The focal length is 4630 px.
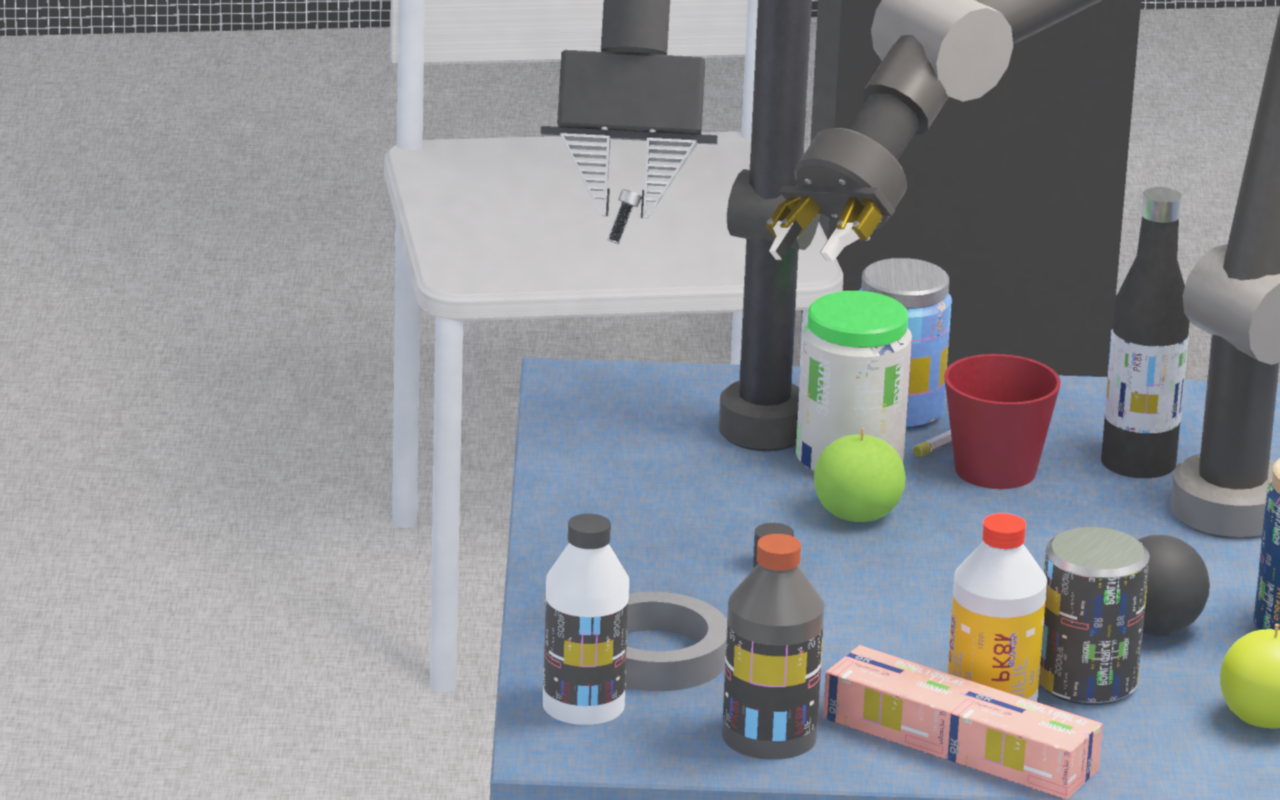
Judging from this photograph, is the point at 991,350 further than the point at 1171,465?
Yes

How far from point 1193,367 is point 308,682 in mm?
1337

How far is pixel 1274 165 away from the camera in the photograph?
3463 millimetres

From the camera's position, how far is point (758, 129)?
357.8cm

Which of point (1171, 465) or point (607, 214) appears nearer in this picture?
point (607, 214)

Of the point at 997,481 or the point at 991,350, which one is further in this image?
the point at 991,350

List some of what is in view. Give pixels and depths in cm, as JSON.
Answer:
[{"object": "can", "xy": [1093, 615], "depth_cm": 328.6}]

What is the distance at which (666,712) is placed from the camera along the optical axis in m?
3.292

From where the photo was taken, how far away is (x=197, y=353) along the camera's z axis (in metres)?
5.607

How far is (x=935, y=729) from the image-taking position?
3.240 metres

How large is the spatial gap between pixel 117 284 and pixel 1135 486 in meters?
2.389

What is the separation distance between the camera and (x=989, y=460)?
11.863 feet

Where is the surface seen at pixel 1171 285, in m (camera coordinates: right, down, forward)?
(0.413, -0.089, 3.597)

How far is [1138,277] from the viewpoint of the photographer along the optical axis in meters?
3.599

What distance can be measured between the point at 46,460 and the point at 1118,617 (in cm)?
228.6

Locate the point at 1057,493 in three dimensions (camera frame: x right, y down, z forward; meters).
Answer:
(0.327, 0.073, 3.627)

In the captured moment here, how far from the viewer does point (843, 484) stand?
11.597 ft

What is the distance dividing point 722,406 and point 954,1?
1.677ft
